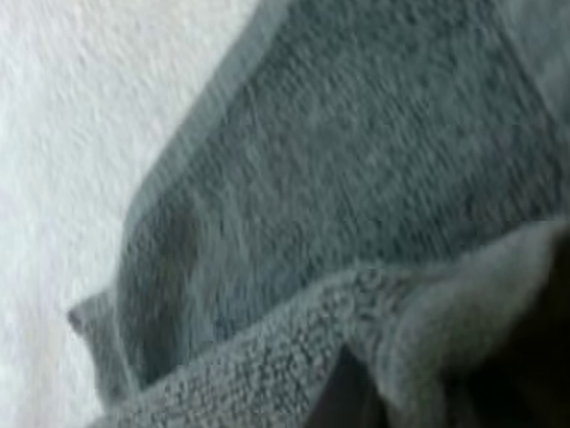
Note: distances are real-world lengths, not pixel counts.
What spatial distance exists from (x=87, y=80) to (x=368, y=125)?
16.7cm

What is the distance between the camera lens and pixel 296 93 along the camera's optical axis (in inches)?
5.96

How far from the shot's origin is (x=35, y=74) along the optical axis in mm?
327

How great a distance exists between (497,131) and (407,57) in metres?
0.02

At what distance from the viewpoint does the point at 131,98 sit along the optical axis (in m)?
0.26

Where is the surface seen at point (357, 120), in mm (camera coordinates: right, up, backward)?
(11, 14, -141)

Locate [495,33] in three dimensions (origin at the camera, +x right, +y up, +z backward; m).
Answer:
(0.027, 0.023, -0.117)

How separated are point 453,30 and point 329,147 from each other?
0.03 meters

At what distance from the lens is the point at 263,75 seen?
0.518 ft

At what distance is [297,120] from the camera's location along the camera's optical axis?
0.501ft

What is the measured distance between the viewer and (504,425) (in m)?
0.07

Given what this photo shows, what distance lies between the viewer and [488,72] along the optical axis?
0.390 ft

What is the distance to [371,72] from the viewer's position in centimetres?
13.6

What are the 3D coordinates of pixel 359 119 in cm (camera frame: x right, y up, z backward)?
(1.1, 1.5, -14.0)

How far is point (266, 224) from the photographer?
0.548 ft
